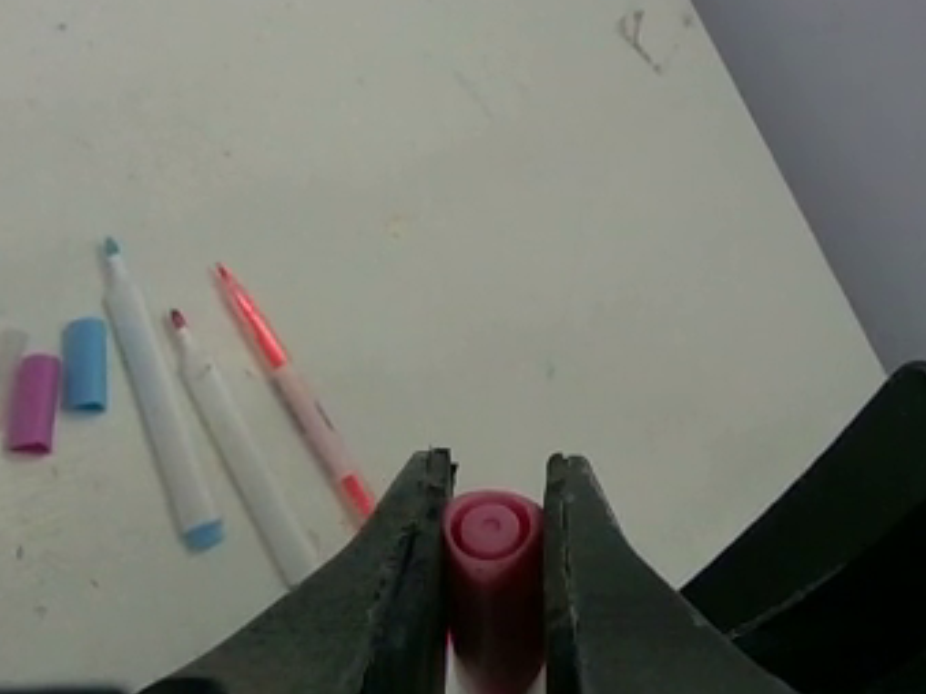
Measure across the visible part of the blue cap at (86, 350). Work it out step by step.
True size ≈ 3.2 cm
Opposite edges: (86, 318), (86, 411)
Size in pixels = 411 − 318 = 93 px
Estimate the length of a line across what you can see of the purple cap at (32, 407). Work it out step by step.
True size ≈ 3.2 cm
Opposite edges: (27, 451), (39, 353)
Size in pixels = √((39 − 27)² + (451 − 353)²) = 99 px
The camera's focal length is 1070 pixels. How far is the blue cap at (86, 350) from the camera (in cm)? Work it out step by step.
Depth = focal length × true size ÷ size in pixels = 1070 × 3.2 ÷ 93 = 36.8 cm
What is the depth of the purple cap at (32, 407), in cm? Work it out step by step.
Depth = focal length × true size ÷ size in pixels = 1070 × 3.2 ÷ 99 = 34.6 cm
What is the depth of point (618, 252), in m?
0.582
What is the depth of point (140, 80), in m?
0.411
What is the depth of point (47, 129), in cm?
37.7
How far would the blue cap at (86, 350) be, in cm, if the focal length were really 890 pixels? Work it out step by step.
Depth = focal length × true size ÷ size in pixels = 890 × 3.2 ÷ 93 = 30.6 cm
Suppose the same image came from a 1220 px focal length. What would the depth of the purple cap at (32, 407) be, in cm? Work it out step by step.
Depth = focal length × true size ÷ size in pixels = 1220 × 3.2 ÷ 99 = 39.4 cm
